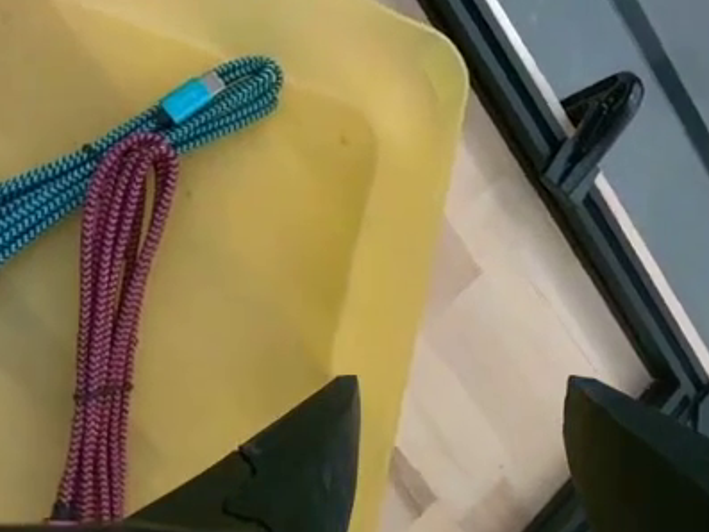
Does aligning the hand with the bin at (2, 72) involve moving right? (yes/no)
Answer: no
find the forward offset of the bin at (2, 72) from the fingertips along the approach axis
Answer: Still 5.2 in.
